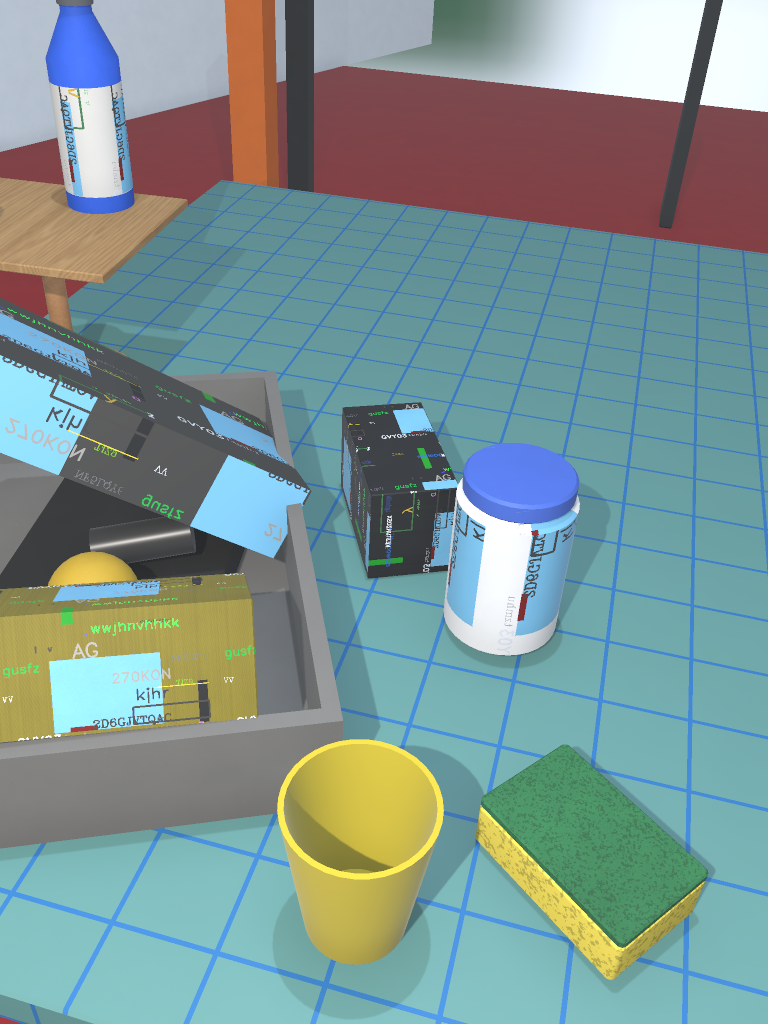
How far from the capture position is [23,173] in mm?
3252

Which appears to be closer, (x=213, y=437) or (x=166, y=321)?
(x=213, y=437)

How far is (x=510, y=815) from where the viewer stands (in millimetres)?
531

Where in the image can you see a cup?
[358, 832]

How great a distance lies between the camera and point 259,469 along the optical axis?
26.36 inches

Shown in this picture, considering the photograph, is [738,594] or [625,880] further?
[738,594]

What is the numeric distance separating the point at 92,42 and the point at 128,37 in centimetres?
326.3

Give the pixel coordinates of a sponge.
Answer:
(589, 858)

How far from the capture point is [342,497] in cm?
82.6

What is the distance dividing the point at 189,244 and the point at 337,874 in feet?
3.276

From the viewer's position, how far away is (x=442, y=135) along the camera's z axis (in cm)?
382.5

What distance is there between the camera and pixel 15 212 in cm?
87.9

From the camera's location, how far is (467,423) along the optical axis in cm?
93.2

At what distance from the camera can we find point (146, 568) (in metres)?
0.695

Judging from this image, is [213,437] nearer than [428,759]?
No

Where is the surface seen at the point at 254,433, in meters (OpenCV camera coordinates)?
(-0.102, -0.062, 0.763)

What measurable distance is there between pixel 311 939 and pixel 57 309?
63.5 centimetres

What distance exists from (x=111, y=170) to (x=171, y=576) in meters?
0.405

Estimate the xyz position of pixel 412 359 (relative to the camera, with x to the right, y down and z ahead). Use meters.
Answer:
(0.030, -0.163, 1.032)
